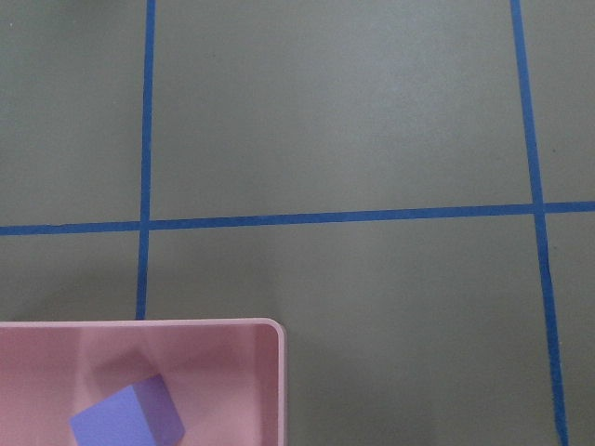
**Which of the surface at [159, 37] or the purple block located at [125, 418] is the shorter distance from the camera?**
The closer one is the purple block located at [125, 418].

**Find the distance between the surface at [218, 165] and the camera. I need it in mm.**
Maybe 453 millimeters.

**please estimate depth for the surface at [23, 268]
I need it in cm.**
Looks like 45.1 centimeters.

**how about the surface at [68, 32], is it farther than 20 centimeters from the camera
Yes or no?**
yes

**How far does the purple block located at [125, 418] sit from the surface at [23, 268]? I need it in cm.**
It's about 20.9 centimeters.

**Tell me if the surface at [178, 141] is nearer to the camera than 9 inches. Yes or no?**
no

